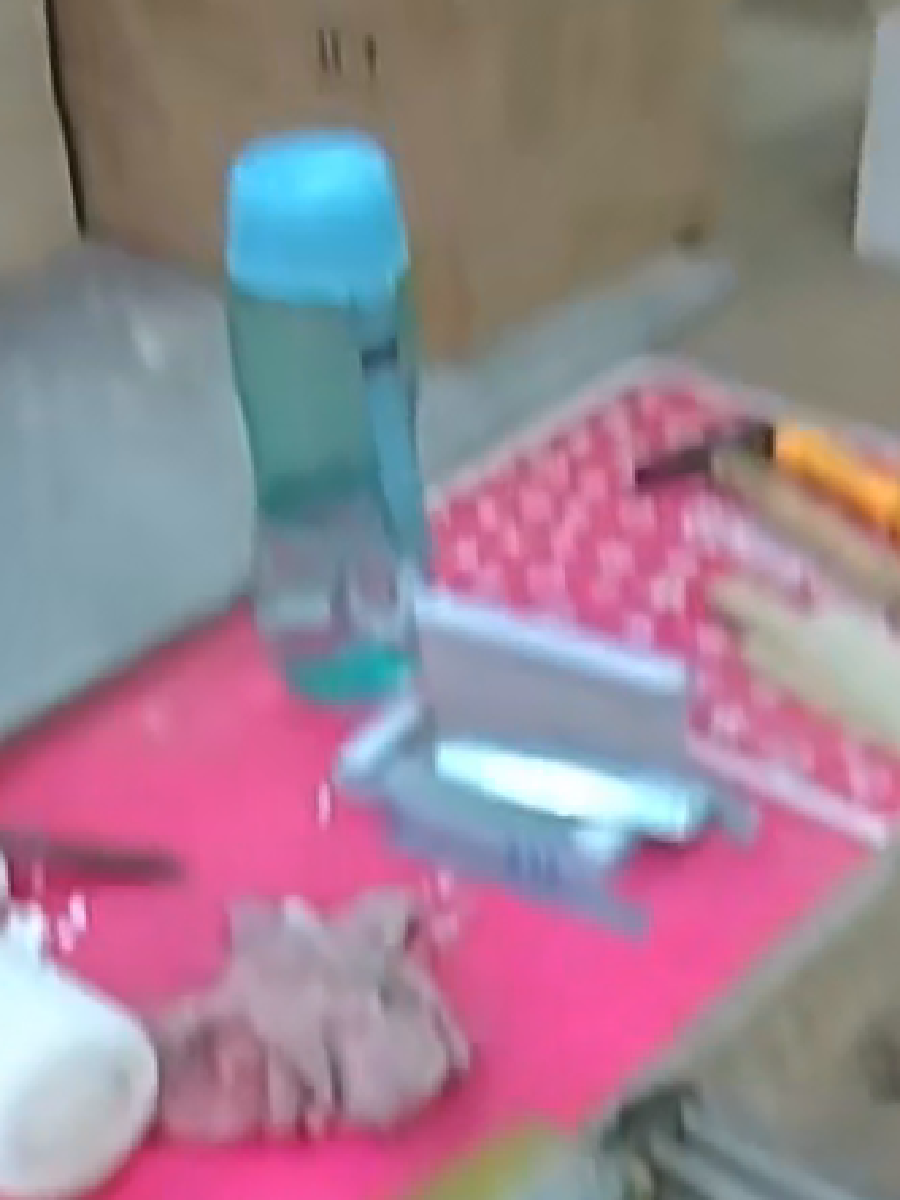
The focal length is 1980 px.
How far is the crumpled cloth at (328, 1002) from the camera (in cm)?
68.6
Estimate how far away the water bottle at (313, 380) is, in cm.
79.2
